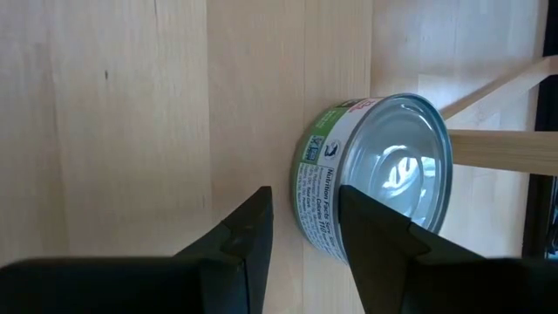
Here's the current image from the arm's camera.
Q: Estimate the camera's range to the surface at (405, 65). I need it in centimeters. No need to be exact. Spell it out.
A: eighteen centimetres
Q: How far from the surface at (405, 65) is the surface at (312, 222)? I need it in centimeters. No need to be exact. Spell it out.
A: twelve centimetres
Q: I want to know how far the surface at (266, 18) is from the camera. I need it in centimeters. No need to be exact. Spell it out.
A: twelve centimetres
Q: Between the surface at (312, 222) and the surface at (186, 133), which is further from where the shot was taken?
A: the surface at (312, 222)
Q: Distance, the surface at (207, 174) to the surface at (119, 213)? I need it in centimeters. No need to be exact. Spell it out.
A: four centimetres
